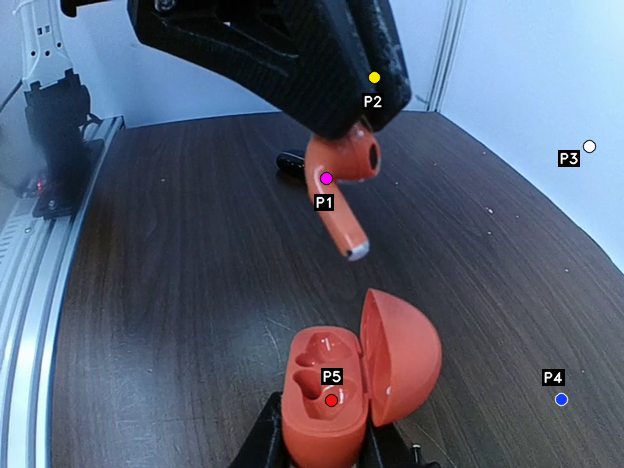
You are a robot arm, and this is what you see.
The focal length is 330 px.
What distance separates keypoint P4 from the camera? 21.6 cm.
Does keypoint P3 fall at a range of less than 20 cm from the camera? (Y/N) N.
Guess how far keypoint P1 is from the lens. 6.9 cm.
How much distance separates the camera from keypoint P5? 7.2 cm.
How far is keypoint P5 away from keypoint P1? 5.2 cm.
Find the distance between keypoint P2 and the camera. 6.1 cm.
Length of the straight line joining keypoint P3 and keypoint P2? 56.9 cm.
